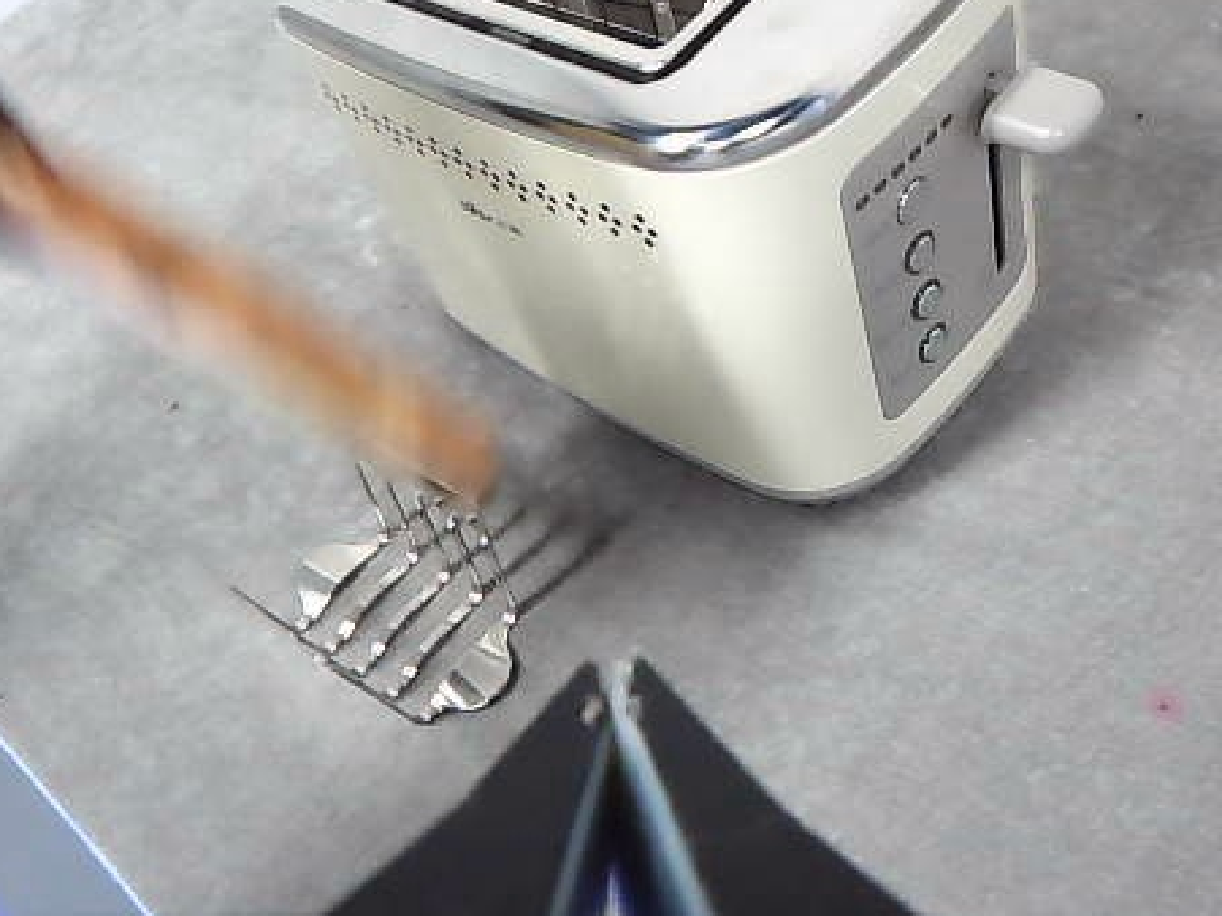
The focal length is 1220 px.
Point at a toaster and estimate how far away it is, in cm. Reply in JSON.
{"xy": [678, 136], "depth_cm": 31.9}
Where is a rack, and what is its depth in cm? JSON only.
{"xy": [415, 597], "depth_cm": 48.0}
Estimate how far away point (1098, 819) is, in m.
0.357
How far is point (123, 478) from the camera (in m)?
0.570
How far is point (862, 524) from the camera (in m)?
0.440
